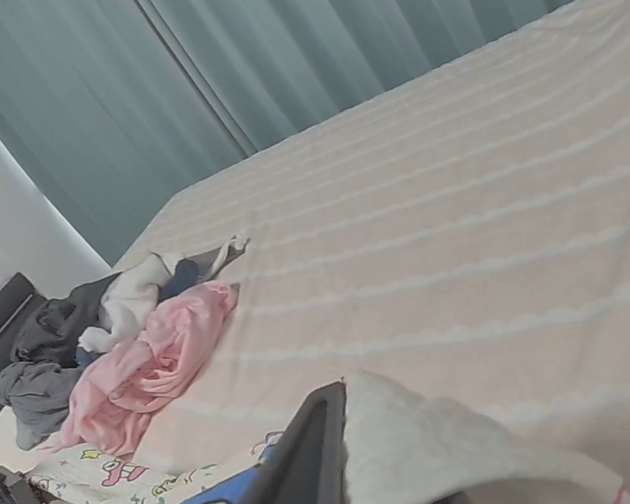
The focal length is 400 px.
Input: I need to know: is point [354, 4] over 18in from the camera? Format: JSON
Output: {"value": true}
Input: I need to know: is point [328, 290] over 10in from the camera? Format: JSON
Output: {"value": true}
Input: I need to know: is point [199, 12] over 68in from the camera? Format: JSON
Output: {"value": false}
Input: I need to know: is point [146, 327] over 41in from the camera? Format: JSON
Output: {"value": false}
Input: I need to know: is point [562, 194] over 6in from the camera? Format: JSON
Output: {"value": true}
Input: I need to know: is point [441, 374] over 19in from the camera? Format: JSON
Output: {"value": false}
